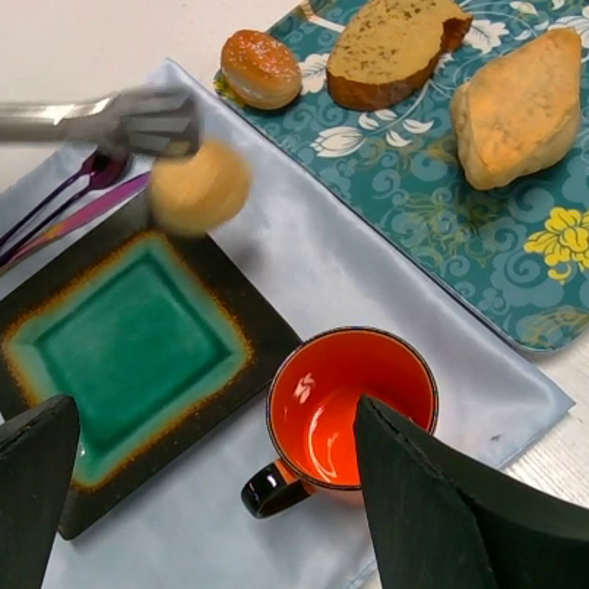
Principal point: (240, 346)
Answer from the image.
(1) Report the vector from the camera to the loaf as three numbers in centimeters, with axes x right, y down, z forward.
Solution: (18.4, -15.8, 37.0)
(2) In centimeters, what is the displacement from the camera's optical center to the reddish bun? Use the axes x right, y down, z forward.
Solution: (1.6, -22.8, 46.7)
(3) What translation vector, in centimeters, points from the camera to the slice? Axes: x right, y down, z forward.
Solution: (12.3, -24.5, 45.6)
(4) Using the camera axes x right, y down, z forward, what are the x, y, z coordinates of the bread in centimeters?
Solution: (-2.6, -9.6, 35.0)
